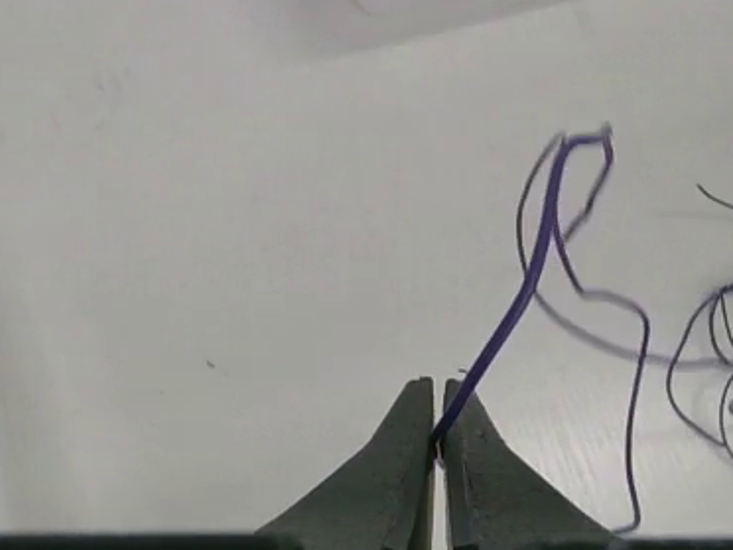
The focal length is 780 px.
What's the z-distance of pixel x=647, y=22 from the camera? Give it in inches. Leave out the unit.

20.9

camera to the table at x=111, y=117 distance pls
Give it in inches. Leave out the unit.

21.0

Can you measure pixel x=347, y=245 to the table at x=111, y=117? Give it in inches. Leave out the unit.

7.1

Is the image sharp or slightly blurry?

Slightly blurry

Is pixel x=365, y=434 less than 9 in away from where the picture was taken? Reply YES or NO.

NO

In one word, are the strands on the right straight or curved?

Curved

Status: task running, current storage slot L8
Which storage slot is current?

Slot L8

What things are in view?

Gripper fingers, dark purplish cables, pale surface

